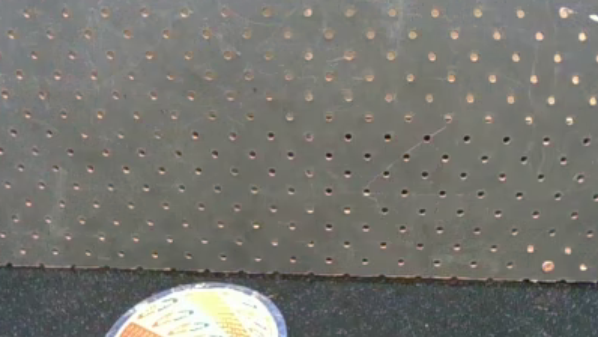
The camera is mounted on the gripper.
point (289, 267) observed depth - 355 millimetres
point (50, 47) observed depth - 335 millimetres
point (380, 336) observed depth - 298 millimetres
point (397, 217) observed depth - 331 millimetres
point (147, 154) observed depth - 346 millimetres
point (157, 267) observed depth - 371 millimetres
